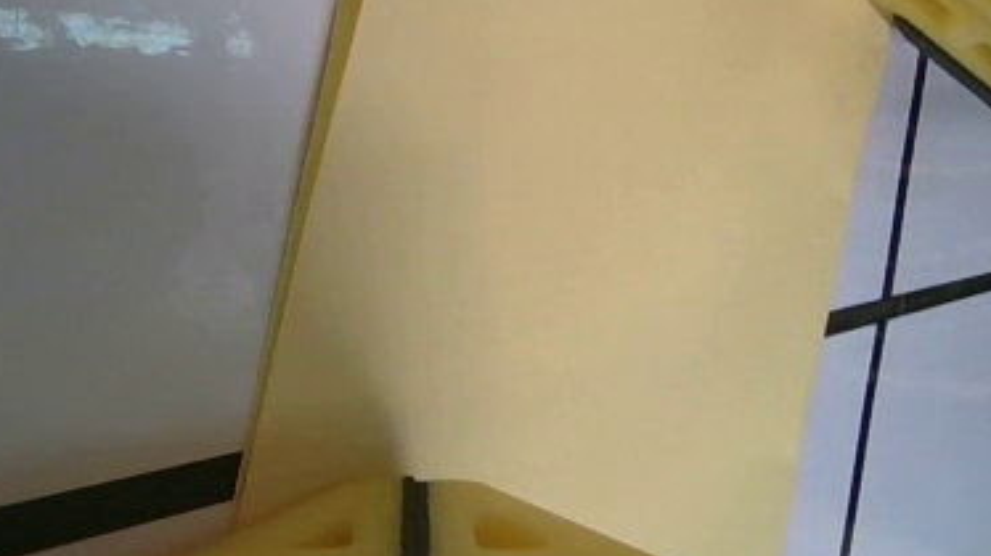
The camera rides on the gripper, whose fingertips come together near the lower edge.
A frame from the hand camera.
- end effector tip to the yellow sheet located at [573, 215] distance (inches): 1.4
